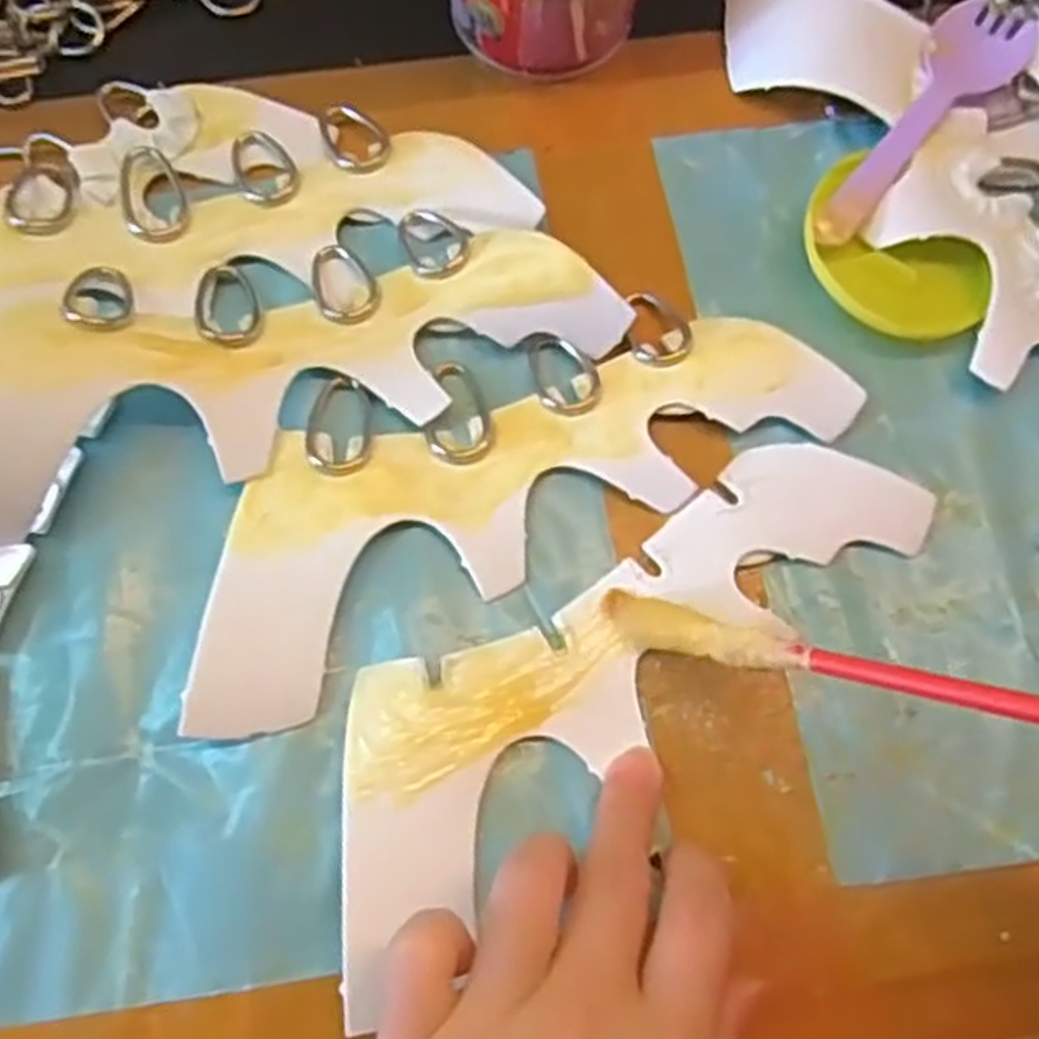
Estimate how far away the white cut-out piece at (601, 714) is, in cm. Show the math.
Edge pixels: (342, 1021), (934, 497)
Actual size ≈ 22.5 cm
Size in the image = √((934 − 342)² + (1021 − 497)²) = 791 px
Focal length ≈ 1030 px
Depth = focal length × actual size ÷ size in the image = 1030 × 22.5 ÷ 791 = 29.3 cm
